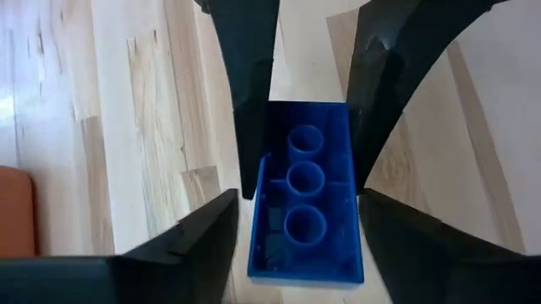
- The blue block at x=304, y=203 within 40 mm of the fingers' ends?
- yes
